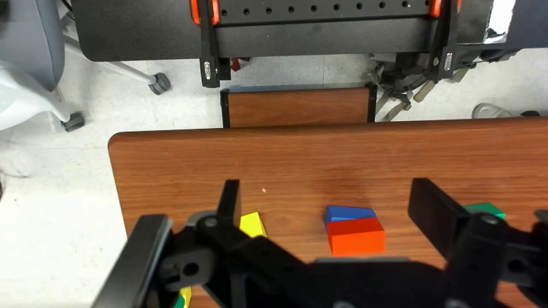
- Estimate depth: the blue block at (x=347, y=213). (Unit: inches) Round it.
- Maybe 16 inches.
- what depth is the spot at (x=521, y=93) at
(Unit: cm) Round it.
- I'd say 107 centimeters.
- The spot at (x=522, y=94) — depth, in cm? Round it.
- The camera is 107 centimeters from the spot at (x=522, y=94).
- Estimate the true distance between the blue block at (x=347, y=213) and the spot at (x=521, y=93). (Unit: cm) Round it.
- That's roughly 104 centimeters.
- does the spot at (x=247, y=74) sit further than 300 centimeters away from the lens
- no
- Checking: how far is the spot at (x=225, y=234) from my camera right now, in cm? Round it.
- That's 11 centimeters.
